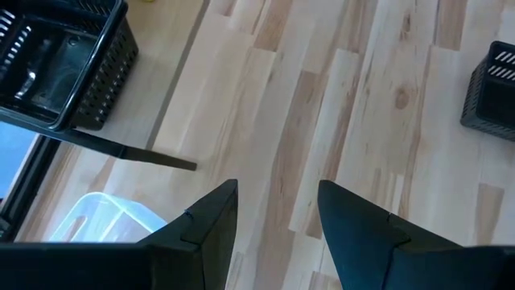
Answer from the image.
three-part end effector move to the black basket at [68, 47] = 0.209 m left, 0.062 m up and 0.189 m forward.
